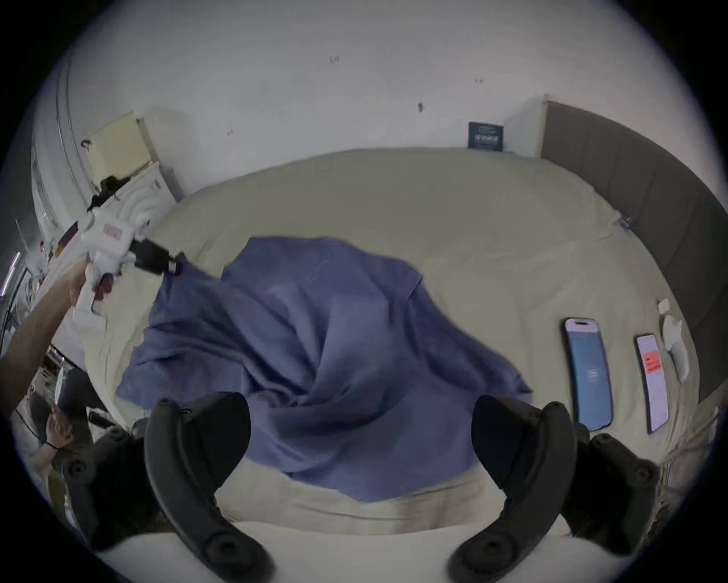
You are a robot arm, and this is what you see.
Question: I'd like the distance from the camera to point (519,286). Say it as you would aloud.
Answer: two hundred forty-eight millimetres

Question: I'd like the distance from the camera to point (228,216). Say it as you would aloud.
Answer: five hundred forty-three millimetres

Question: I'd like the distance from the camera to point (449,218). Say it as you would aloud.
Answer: three hundred sixty-five millimetres

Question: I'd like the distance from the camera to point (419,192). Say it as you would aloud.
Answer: four hundred fifty millimetres

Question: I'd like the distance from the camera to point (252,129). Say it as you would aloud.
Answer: eight hundred seventeen millimetres

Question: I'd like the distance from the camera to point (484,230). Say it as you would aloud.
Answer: three hundred twenty-nine millimetres

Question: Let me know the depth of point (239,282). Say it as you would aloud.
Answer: three hundred twelve millimetres

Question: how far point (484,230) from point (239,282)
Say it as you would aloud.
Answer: four hundred twenty-two millimetres

